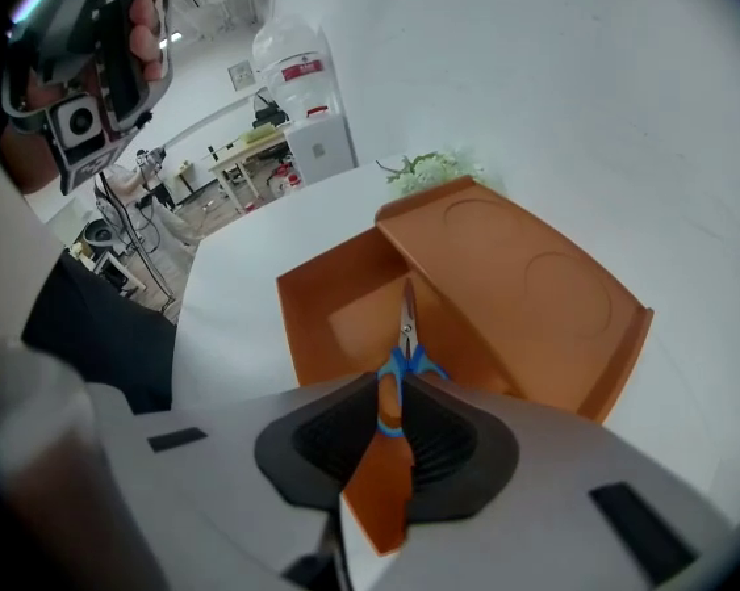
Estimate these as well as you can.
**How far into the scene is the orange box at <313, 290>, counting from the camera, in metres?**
0.212 metres.

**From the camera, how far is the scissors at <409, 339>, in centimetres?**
17.1 centimetres.

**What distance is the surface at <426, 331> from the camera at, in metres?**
0.184 metres.

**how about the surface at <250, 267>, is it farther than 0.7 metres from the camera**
No.

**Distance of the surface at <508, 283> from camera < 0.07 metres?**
No.

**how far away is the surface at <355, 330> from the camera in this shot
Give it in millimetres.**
197 millimetres.

